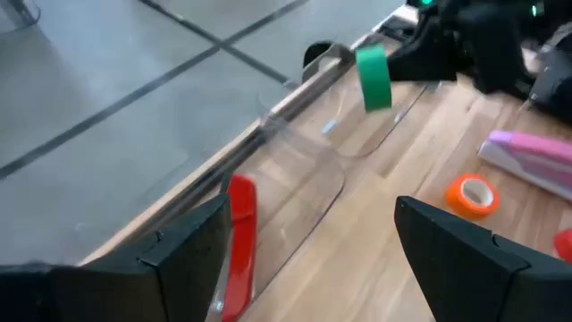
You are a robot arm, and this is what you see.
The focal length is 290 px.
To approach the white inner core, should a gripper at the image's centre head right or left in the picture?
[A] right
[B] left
A

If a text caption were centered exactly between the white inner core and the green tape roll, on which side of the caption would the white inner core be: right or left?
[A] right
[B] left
A

